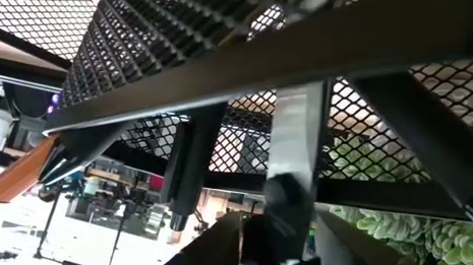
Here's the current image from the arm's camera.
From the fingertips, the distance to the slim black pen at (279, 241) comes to 17 millimeters.
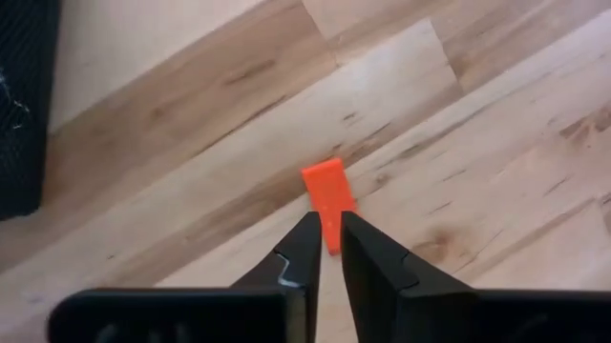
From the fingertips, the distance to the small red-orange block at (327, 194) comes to 50 millimeters.
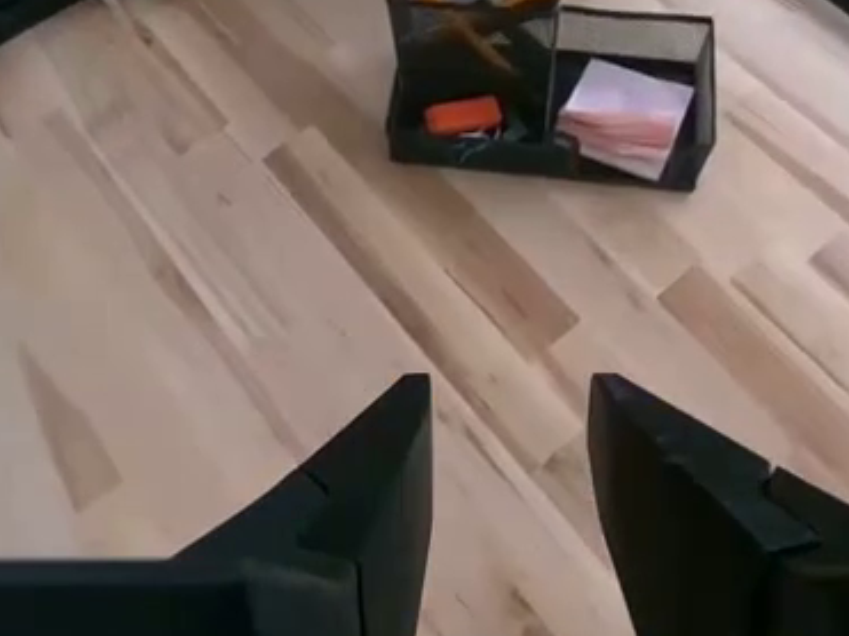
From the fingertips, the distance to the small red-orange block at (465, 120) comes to 405 millimeters.
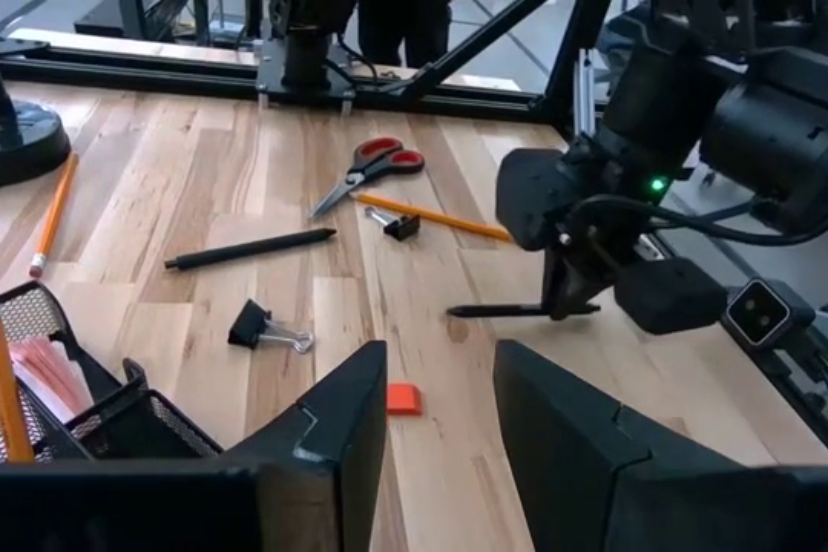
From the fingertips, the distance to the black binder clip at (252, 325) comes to 272 millimeters.
